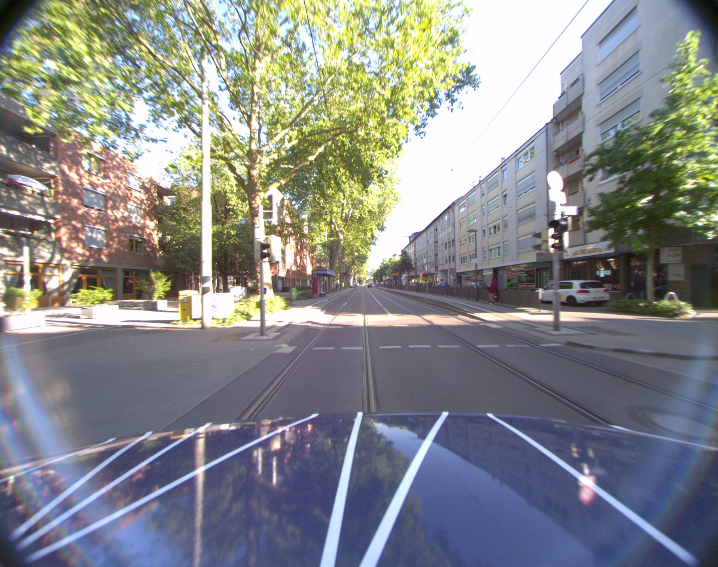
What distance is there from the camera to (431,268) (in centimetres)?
6000

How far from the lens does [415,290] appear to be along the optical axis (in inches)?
1400

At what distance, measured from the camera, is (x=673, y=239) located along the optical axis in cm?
1165

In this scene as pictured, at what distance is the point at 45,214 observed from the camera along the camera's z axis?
17.4 m

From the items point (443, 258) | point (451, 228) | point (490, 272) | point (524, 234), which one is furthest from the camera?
point (443, 258)

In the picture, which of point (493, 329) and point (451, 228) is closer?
point (493, 329)

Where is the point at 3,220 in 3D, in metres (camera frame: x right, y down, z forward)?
(-23.68, -4.37, 16.73)

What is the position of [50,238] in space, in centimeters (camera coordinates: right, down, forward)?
(-2194, -336, 1787)

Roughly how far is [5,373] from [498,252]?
35.1 metres

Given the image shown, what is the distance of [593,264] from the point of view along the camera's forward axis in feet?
58.2

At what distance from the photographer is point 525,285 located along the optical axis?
25456mm

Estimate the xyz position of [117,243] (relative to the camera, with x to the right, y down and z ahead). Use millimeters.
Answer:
(-21633, -3806, 22423)

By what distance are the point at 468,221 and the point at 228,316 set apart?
3716cm

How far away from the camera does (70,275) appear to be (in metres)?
18.7

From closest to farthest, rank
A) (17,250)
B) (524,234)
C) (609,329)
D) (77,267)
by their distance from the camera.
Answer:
(609,329) → (17,250) → (77,267) → (524,234)

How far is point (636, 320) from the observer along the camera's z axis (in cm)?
966

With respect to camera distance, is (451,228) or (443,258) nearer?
(451,228)

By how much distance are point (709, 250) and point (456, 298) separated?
12546 millimetres

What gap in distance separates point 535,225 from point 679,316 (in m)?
16.2

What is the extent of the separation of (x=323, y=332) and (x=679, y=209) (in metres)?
14.1

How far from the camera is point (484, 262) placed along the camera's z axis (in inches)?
1330

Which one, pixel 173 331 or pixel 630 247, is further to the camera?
pixel 630 247

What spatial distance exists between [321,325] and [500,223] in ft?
92.3
